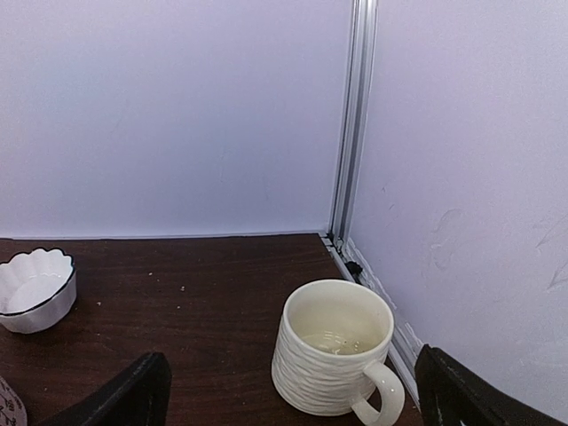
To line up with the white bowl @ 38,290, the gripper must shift left.
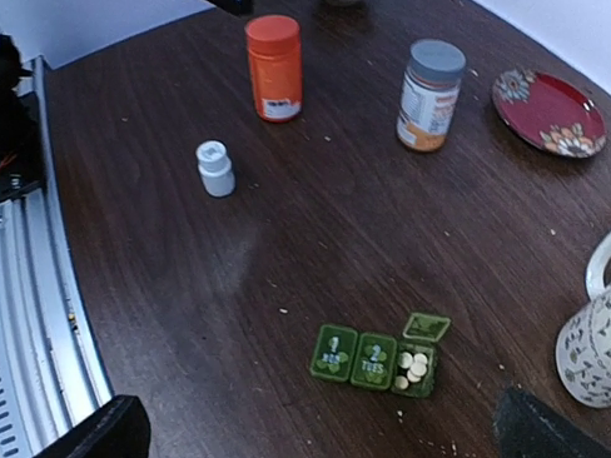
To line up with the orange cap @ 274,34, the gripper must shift left.
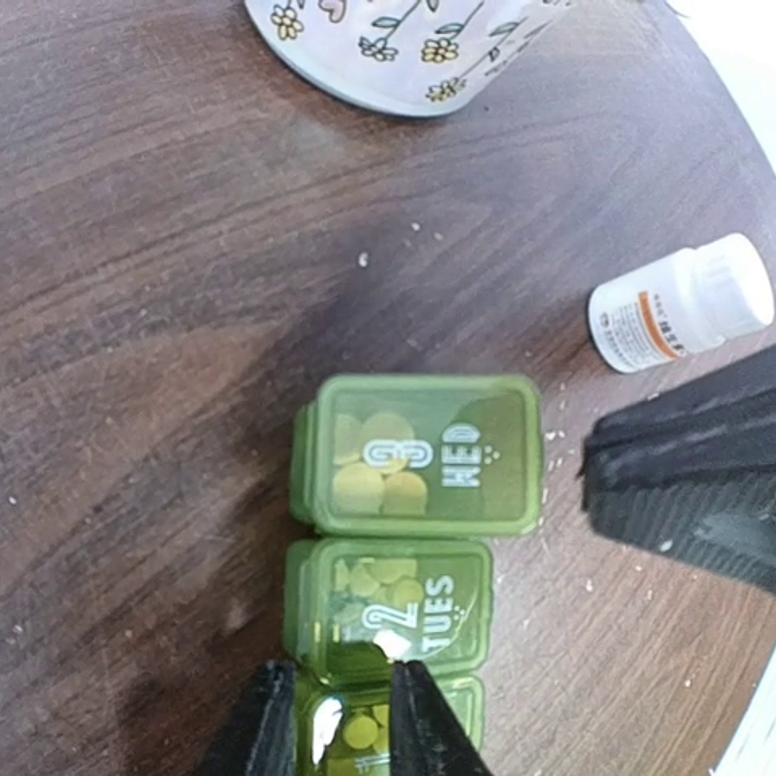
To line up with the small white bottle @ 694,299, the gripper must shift right.
